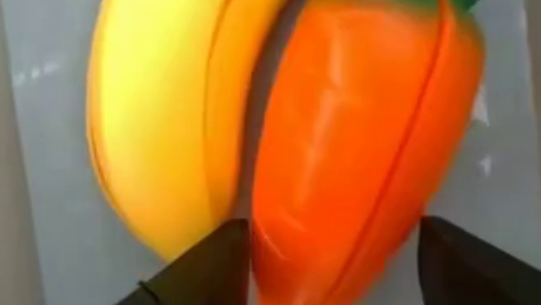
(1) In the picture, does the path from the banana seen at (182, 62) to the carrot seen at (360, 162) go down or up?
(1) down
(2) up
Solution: (1)
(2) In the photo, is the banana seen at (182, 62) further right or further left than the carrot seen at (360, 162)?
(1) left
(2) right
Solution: (1)
